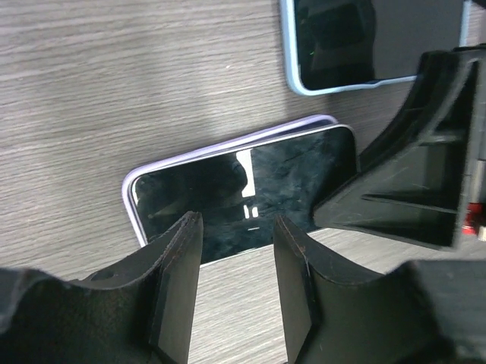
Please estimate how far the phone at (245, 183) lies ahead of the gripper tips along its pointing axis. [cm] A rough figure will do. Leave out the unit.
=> 4
